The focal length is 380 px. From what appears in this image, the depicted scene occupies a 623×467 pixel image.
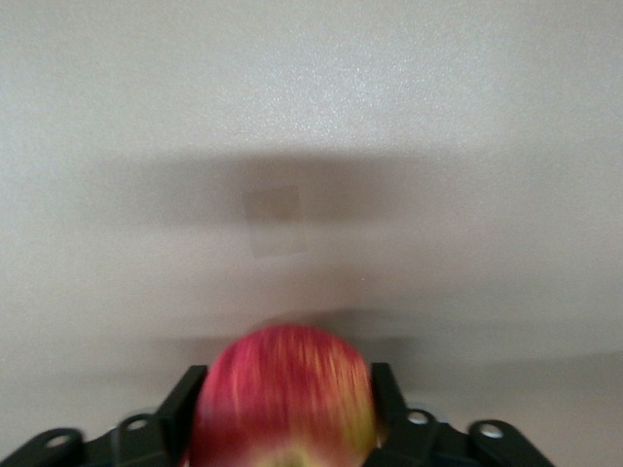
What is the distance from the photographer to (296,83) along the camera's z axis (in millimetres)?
143

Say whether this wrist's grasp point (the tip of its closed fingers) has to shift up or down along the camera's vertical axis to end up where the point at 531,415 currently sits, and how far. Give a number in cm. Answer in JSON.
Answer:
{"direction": "down", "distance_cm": 2.3}

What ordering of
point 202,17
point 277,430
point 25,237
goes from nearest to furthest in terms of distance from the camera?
point 277,430, point 202,17, point 25,237

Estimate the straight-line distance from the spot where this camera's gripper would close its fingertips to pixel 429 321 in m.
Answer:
0.066

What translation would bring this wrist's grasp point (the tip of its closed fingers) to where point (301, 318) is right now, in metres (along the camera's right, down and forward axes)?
(0.004, -0.026, 0.003)

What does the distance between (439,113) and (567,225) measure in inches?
2.83

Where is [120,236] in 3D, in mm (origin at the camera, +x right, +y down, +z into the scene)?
(-82, 0, 158)

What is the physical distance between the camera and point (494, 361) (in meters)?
0.171

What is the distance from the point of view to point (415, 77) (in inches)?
5.60

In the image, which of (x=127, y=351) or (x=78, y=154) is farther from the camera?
(x=127, y=351)

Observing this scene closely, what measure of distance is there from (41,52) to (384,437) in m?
0.186

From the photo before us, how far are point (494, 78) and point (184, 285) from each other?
150 millimetres

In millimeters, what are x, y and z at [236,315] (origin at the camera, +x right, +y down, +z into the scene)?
(-35, 34, 167)

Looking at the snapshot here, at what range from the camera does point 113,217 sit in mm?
156

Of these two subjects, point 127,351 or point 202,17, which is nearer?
point 202,17

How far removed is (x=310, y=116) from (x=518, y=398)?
16.0 centimetres

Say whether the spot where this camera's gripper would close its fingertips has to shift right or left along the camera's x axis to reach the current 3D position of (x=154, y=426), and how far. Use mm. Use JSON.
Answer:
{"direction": "left", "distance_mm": 37}

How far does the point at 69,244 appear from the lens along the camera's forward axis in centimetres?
15.9

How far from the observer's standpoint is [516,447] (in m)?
0.096

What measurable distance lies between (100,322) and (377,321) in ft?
0.405

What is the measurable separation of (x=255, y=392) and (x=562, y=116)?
0.496 feet

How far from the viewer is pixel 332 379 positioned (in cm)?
12.2

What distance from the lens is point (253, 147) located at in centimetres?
14.9

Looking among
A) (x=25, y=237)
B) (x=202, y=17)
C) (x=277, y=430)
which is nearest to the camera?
(x=277, y=430)

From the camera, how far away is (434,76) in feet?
0.466

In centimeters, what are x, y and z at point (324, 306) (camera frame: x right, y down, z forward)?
(0.4, 3.0, 16.5)
